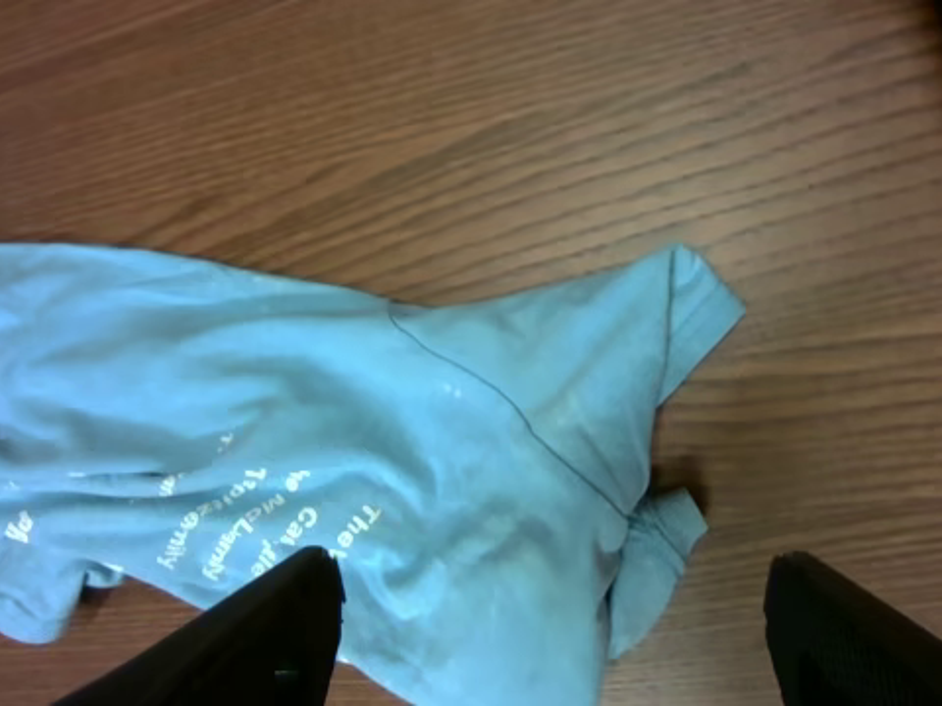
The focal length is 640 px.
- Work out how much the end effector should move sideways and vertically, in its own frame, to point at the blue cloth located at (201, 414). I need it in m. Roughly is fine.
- Left by 0.16 m, down by 0.07 m.
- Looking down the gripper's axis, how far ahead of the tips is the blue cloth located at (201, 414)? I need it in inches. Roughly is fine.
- About 7 in.
